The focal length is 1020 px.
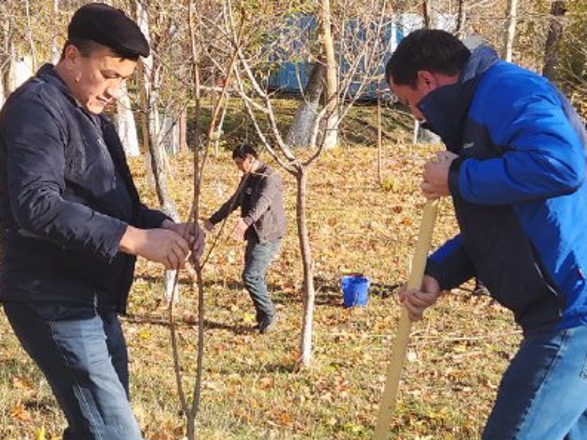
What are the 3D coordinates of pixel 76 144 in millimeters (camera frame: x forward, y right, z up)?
(3011, -643, 224)

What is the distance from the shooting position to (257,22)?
45.5 feet

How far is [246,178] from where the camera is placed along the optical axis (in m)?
8.95

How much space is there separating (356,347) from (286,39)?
38.3 feet

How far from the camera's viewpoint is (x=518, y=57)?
29418 millimetres

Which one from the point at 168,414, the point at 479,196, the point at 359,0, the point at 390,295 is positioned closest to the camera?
the point at 479,196

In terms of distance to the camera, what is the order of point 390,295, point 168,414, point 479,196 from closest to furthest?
point 479,196 < point 168,414 < point 390,295

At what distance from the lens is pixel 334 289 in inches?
439

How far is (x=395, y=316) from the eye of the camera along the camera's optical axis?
10229 mm

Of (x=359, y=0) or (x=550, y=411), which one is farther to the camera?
(x=359, y=0)

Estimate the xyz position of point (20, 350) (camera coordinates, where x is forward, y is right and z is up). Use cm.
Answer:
(777, -211, -101)

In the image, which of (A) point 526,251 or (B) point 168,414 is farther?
(B) point 168,414

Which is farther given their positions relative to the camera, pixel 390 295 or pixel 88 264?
pixel 390 295

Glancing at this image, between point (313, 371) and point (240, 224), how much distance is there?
59.8 inches

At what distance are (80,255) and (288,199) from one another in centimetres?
1296

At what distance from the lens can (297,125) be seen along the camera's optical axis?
22.7 m

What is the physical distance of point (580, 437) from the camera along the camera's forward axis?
3162 mm

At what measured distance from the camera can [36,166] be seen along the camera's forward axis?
2.85 meters

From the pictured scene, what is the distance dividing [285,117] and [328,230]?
1368 cm

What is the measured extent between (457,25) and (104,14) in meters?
8.13

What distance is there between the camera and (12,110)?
9.56 ft

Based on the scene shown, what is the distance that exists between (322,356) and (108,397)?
19.3 ft

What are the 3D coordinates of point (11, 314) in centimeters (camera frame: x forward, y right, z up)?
(303, -85, -28)
